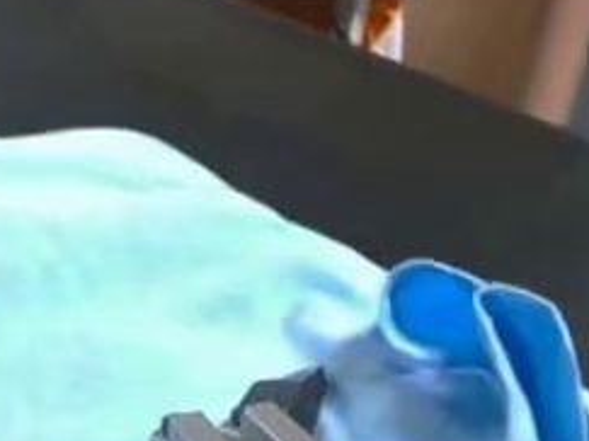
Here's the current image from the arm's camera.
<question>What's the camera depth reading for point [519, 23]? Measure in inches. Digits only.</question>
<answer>74.9</answer>
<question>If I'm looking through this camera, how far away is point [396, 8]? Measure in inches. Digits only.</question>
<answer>49.5</answer>
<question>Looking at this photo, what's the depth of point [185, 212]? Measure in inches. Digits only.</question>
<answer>12.1</answer>
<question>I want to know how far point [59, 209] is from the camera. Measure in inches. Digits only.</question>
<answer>11.9</answer>
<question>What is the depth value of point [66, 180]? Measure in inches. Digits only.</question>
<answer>12.9</answer>
